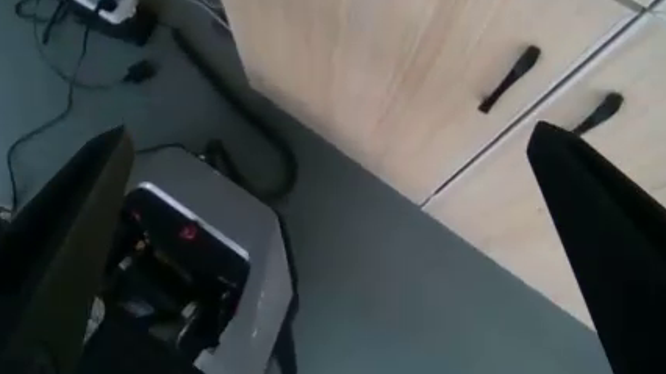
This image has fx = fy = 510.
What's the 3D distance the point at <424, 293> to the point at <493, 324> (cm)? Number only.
14.4
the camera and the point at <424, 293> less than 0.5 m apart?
No
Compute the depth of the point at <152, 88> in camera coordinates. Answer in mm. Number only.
1189
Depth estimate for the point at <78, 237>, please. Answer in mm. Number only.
88
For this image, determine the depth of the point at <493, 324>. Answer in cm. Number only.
105.6
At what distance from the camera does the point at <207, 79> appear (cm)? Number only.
117.9
